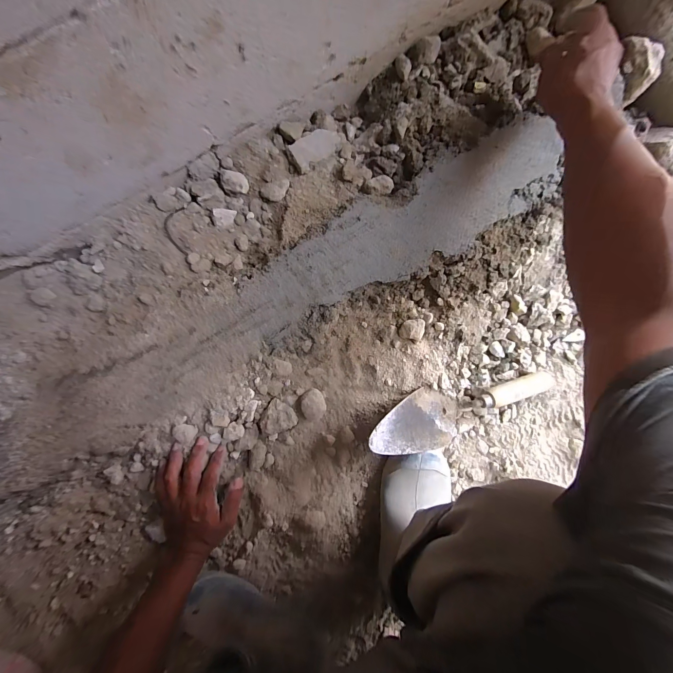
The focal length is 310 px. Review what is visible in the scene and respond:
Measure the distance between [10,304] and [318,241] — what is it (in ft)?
1.320

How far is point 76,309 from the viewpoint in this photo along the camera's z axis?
41.3 cm

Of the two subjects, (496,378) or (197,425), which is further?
(496,378)

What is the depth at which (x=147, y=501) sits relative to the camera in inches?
18.35

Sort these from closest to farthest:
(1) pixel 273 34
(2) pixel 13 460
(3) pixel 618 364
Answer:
1. (3) pixel 618 364
2. (1) pixel 273 34
3. (2) pixel 13 460

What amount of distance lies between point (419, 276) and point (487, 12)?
0.386 m

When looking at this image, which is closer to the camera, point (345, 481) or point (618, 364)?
point (618, 364)

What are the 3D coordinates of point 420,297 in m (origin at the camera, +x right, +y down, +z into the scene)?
(0.127, -0.059, 0.471)

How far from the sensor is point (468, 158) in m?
0.436

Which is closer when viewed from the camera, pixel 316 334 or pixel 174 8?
pixel 174 8

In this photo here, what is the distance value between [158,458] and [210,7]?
48.8 cm

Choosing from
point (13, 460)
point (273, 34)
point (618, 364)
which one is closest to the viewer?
point (618, 364)

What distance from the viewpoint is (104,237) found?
40.0 centimetres

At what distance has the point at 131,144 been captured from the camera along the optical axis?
29.8 centimetres

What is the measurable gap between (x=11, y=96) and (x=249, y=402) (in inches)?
14.01

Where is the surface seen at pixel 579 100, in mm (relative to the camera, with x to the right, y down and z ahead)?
(241, -234, 311)

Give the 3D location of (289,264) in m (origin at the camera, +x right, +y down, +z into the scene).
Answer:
(-0.062, -0.096, 0.417)

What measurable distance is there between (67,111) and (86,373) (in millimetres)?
296

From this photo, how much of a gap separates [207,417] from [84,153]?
12.54 inches

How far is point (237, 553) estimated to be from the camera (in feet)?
1.612

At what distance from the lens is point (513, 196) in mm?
452

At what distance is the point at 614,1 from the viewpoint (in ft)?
1.517

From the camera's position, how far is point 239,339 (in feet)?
1.380
